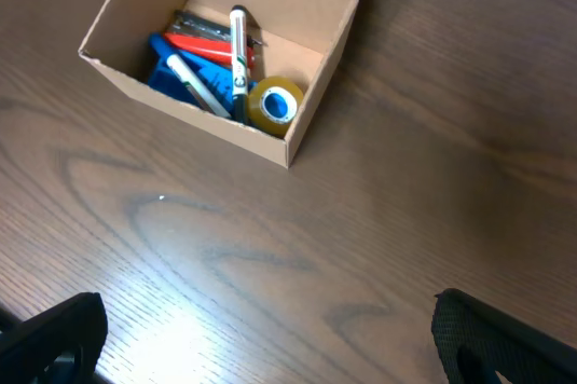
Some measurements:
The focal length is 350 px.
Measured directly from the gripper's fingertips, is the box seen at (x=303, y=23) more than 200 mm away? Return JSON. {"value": true}
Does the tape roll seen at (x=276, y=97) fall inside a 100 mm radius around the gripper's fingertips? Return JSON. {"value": false}
